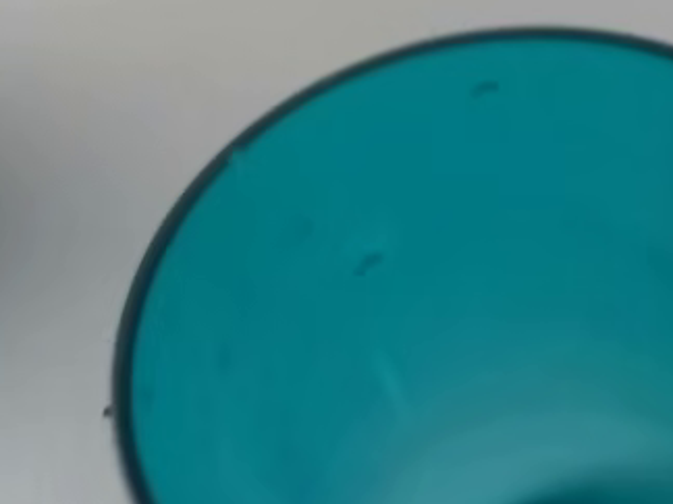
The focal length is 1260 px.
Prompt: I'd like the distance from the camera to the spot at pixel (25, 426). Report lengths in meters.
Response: 0.245 m

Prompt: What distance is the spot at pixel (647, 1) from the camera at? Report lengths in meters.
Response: 0.271 m

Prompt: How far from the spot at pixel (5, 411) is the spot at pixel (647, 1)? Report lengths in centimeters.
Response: 15.7 cm

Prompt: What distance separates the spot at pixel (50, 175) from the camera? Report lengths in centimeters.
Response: 27.6 cm

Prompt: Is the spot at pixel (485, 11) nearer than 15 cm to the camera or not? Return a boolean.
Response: false

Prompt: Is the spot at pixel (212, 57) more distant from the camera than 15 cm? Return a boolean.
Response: true

